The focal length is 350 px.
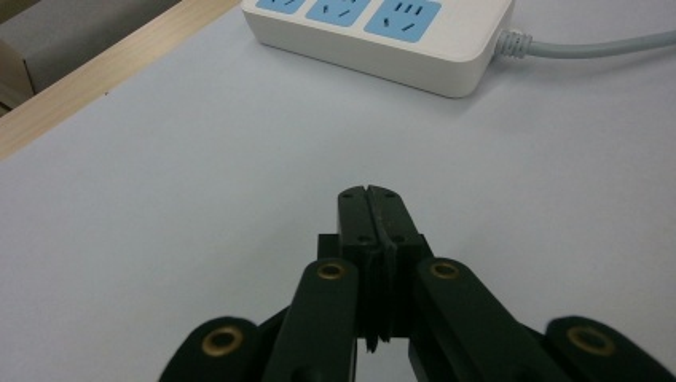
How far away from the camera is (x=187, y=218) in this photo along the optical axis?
0.661 feet

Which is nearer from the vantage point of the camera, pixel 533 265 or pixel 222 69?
pixel 533 265

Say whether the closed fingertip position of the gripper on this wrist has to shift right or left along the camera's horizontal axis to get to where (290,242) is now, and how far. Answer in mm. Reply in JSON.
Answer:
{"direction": "left", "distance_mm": 34}

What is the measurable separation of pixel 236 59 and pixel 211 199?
0.383 feet

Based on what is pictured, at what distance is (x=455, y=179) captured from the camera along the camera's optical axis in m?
0.181

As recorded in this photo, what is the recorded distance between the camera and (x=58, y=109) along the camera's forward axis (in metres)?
0.311

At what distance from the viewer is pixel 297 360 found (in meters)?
0.050

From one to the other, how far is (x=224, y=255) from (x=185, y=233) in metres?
0.030

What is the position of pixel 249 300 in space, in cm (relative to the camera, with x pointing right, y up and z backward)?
(-4.4, -5.4, -17.2)

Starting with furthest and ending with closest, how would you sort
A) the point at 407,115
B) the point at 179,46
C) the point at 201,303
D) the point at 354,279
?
the point at 179,46 → the point at 407,115 → the point at 201,303 → the point at 354,279

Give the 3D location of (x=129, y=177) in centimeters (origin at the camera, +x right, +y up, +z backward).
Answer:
(-13.6, 0.9, -22.5)

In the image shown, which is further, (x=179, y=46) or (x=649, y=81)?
(x=179, y=46)

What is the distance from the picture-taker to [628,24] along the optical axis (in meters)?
0.207

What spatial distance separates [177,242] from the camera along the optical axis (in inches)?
7.68

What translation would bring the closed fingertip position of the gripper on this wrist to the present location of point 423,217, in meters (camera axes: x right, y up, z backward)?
(0.033, -0.006, -0.061)

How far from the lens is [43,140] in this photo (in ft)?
0.855

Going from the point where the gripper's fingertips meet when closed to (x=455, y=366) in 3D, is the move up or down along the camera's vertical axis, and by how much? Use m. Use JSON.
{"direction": "down", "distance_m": 0.020}

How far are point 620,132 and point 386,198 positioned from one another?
5.82 inches

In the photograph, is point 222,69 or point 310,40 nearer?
point 310,40

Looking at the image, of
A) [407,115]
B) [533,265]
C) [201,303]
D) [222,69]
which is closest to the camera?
[533,265]

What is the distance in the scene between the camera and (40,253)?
211mm

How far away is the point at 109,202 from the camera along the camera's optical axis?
0.219m

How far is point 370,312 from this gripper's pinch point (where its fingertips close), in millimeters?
38

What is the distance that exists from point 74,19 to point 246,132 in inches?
84.97

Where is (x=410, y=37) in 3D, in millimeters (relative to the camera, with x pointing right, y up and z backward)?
(40, 84, -188)

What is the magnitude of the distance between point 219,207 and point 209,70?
119 mm

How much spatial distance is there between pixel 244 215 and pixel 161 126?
0.104m
